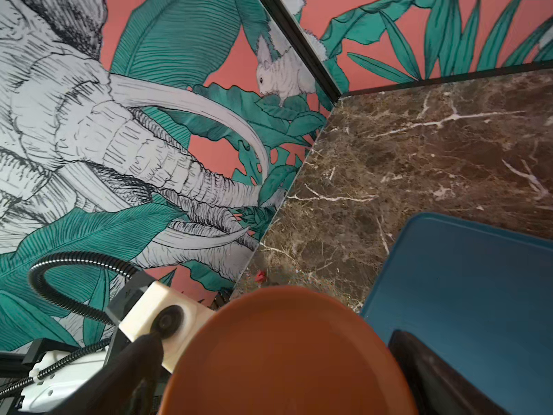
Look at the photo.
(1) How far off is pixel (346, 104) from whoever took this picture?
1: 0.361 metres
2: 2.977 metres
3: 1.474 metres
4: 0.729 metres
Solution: 4
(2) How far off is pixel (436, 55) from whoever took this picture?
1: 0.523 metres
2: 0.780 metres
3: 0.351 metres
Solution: 1
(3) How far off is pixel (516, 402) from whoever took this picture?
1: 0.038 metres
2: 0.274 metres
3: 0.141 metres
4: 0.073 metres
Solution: 2
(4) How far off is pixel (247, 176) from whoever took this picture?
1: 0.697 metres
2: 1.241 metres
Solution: 1
